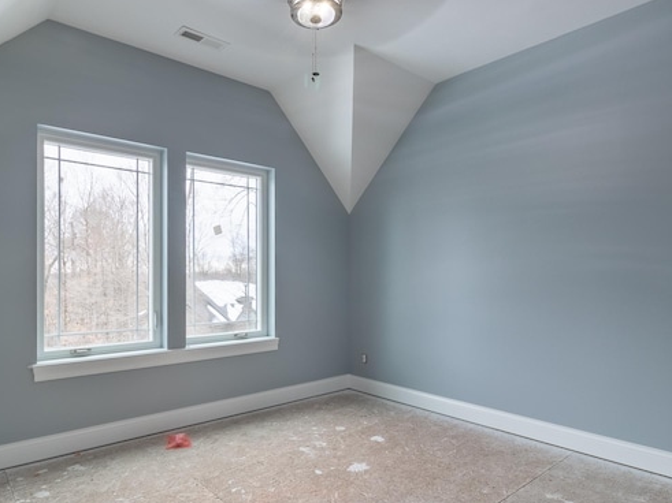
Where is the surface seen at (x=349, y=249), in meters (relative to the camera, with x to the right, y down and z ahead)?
(0.13, -0.02, 4.50)

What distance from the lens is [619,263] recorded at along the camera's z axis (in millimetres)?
2875

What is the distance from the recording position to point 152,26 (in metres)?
2.87

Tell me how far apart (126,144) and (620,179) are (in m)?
3.38

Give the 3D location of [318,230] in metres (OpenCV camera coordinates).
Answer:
(-0.18, -0.20, 4.24)

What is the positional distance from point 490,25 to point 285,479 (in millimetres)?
3172

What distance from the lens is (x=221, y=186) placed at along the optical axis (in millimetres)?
3708

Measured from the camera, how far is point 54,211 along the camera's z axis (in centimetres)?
280

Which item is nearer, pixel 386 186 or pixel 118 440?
pixel 118 440

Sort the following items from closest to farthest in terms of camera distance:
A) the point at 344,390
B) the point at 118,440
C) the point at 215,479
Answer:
the point at 215,479
the point at 118,440
the point at 344,390

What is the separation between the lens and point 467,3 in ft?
9.00

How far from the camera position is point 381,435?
3162 millimetres

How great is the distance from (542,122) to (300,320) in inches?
101

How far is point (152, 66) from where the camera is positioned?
3.20 metres

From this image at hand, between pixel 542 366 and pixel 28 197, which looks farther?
pixel 542 366

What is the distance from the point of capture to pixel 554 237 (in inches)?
124

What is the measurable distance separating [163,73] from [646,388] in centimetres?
393

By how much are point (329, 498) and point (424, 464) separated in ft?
2.46

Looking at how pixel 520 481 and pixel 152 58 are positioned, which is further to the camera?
pixel 152 58

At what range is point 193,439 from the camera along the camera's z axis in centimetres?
299

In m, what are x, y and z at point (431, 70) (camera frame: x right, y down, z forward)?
(0.78, -1.49, 3.67)

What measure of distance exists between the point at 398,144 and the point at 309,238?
3.97 feet

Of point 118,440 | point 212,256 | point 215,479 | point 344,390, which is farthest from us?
point 344,390
